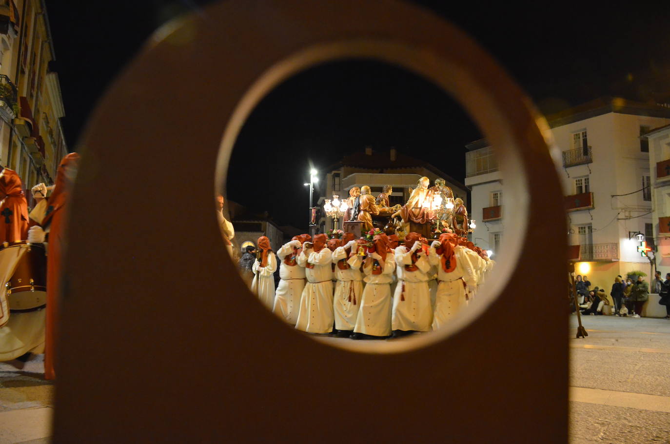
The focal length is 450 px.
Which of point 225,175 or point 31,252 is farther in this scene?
point 31,252

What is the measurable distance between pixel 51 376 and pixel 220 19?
169 inches

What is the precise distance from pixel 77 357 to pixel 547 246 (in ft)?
4.27

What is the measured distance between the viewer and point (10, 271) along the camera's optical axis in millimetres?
4383

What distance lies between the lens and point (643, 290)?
17.4 meters

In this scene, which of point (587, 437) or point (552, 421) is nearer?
point (552, 421)

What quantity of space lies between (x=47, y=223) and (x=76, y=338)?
12.1 ft

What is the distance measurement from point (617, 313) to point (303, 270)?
1553 cm

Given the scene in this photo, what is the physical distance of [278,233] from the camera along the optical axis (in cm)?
5931

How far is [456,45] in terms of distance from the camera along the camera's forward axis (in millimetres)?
1313

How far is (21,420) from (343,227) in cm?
804

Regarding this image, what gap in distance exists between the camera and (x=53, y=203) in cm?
383

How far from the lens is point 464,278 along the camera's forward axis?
27.2 ft

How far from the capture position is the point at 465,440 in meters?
1.25

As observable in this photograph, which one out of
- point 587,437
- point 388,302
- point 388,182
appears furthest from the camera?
point 388,182

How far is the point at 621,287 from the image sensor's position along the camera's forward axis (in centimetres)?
1842

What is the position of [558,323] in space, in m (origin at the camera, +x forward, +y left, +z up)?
(1.33, -0.66, -0.30)

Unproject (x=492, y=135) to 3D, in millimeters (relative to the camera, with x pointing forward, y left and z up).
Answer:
(1432, -499, 273)

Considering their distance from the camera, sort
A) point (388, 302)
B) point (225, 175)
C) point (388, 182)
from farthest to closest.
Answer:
point (388, 182) > point (388, 302) > point (225, 175)

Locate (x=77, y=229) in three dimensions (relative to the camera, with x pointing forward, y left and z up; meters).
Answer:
(1.11, 0.63, -0.02)

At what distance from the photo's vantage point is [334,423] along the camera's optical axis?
46.5 inches

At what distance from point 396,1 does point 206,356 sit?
3.59 feet

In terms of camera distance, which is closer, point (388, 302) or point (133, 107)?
point (133, 107)
